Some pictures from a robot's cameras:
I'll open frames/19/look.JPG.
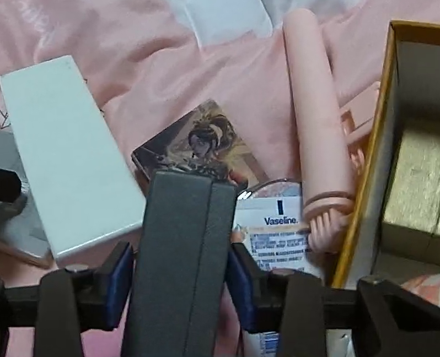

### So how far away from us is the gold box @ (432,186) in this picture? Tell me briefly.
Close to 17.9cm.

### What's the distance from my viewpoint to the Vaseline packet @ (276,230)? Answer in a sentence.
The depth is 21.7cm.

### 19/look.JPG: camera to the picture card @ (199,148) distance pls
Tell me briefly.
22.9cm, roughly.

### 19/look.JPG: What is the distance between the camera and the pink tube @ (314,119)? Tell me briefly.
Estimated at 23.2cm.

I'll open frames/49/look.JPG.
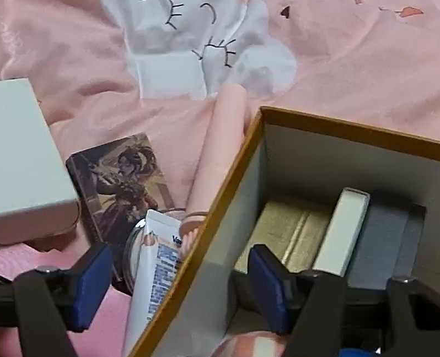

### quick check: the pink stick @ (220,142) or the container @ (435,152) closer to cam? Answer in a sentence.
I'd say the container.

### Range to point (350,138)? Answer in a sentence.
Point (350,138) sits about 21.0cm away.

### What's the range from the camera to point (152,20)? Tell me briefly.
About 38.3cm from the camera.

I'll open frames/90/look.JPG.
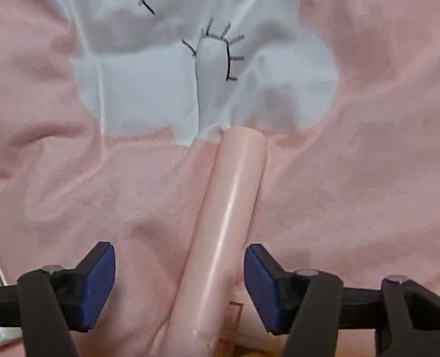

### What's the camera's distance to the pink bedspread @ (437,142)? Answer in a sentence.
Its depth is about 19.7cm.

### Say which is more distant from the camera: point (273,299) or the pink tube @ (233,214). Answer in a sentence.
I'd go with the pink tube @ (233,214).

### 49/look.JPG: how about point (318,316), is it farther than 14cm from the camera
nope

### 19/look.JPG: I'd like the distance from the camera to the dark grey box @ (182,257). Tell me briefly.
Approximately 12.0cm.

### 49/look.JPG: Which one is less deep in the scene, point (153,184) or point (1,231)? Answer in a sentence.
Point (1,231) is closest.

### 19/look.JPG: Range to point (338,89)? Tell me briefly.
Roughly 25.2cm from the viewpoint.

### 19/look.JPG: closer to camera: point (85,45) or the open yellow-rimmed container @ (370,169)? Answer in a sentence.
It looks like the open yellow-rimmed container @ (370,169) is nearer.

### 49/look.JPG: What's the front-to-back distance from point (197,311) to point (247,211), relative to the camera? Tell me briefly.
by 3.8cm

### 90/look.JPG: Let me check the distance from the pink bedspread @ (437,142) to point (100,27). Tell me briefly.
Best guess: 21.2cm.

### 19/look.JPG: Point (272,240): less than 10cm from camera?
nope

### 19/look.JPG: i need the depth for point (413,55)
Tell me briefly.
Somewhere near 16.3cm.

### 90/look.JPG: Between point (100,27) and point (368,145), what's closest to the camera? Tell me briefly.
Should be point (368,145).

